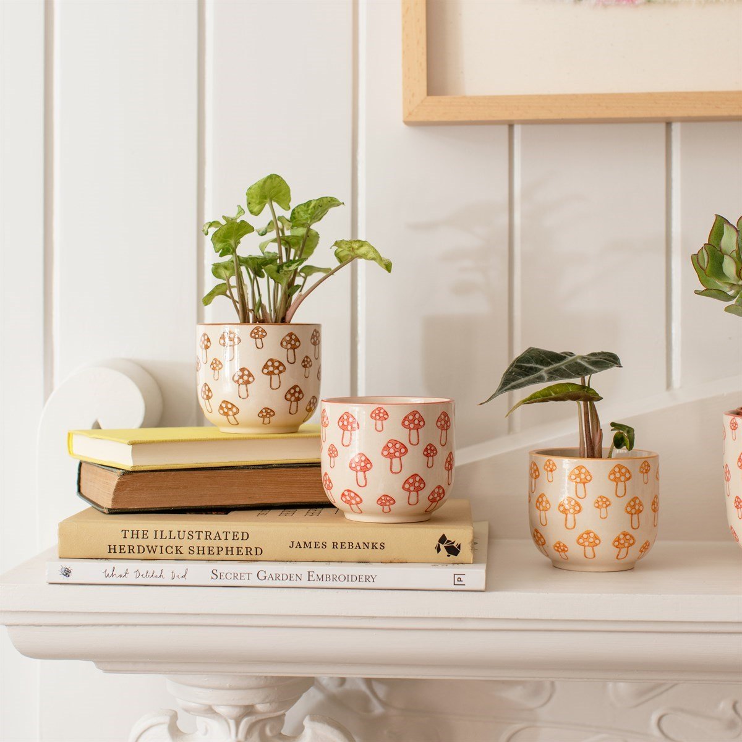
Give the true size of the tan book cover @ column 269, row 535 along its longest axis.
approx. 241 mm
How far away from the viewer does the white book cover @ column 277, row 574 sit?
approx. 671 mm
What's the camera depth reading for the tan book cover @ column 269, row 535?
approx. 683 mm
